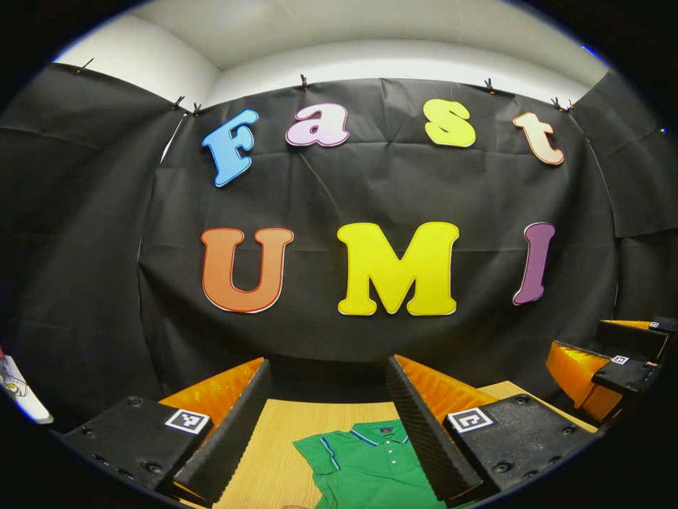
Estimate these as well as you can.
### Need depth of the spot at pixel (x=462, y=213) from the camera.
Close to 62.1 cm.

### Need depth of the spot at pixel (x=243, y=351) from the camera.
Close to 61.1 cm.

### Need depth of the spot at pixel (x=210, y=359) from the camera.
Close to 60.8 cm.

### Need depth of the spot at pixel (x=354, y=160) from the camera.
Close to 65.6 cm.

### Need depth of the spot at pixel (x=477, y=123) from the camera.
Close to 61.5 cm.

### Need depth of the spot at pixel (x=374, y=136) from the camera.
Close to 65.4 cm.

